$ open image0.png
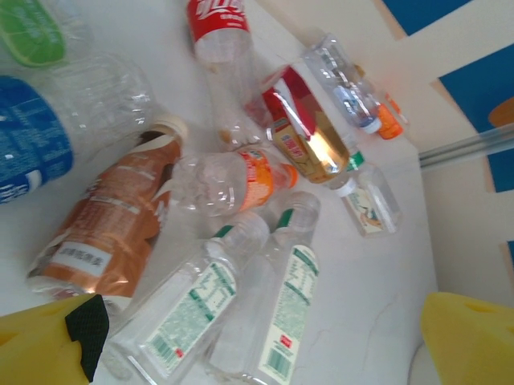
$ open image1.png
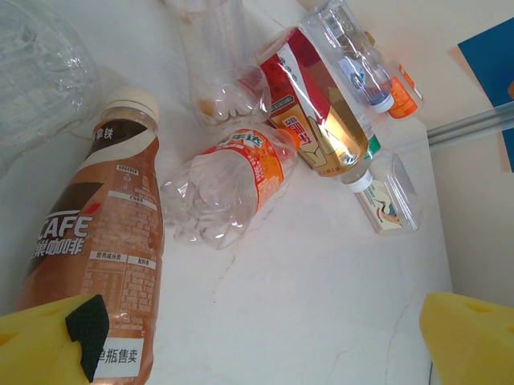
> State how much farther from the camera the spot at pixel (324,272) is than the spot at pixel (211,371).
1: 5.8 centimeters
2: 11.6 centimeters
2: 11.6 centimeters
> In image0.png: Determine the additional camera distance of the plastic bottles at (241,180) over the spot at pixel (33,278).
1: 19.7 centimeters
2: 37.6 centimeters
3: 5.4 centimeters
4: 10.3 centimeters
4: 10.3 centimeters
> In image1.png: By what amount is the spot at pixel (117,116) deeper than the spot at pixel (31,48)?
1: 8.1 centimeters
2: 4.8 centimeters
2: 4.8 centimeters
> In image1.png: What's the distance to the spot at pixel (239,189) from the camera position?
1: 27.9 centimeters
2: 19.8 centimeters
2: 19.8 centimeters
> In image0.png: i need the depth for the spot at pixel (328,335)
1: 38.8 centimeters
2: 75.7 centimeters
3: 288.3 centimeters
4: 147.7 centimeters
1: 38.8 centimeters
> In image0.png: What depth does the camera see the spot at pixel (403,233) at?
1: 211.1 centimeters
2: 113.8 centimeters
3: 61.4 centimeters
3: 61.4 centimeters
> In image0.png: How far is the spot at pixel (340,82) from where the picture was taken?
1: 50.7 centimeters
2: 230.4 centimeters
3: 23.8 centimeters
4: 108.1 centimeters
1: 50.7 centimeters
